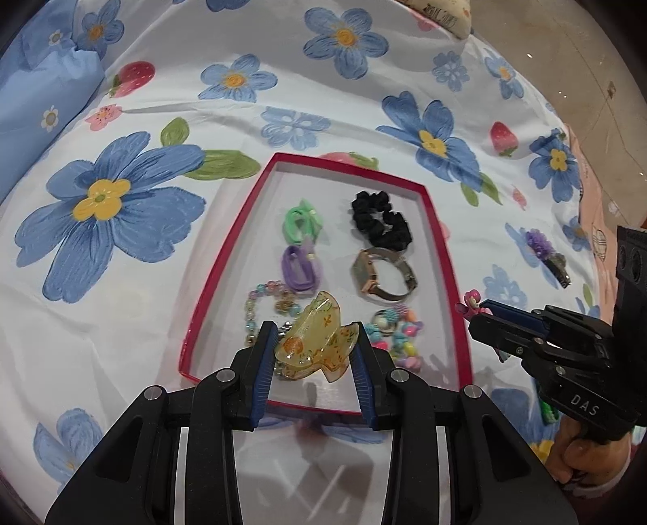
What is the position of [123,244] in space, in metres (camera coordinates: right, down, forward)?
(-0.181, -0.021, 0.189)

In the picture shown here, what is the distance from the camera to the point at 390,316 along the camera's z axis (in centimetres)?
19.9

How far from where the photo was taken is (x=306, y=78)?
0.382 meters

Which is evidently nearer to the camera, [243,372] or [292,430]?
[243,372]

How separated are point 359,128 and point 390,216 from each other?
21.1 centimetres

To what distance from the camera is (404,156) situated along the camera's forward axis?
39.0 centimetres

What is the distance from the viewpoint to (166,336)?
0.160m

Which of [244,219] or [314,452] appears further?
[244,219]

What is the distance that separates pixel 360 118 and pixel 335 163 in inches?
7.48

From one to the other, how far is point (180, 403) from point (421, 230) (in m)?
0.301

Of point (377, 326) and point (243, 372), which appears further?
point (377, 326)

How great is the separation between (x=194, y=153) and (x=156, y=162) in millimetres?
54

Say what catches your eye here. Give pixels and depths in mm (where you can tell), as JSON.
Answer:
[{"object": "black scrunchie", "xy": [379, 220], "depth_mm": 273}, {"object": "purple flower hair clip", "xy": [548, 253]}, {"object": "bead bracelet", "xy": [263, 301]}, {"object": "purple hair tie", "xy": [298, 267]}, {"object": "green hair tie", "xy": [300, 220]}, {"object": "watch", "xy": [379, 274]}]

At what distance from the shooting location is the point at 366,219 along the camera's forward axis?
256 mm

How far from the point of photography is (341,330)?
0.113m

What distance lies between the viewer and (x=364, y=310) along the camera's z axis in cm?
21.1

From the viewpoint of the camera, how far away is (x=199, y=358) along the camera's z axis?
157 millimetres

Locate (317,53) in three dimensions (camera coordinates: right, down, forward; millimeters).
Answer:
(11, -403, 345)
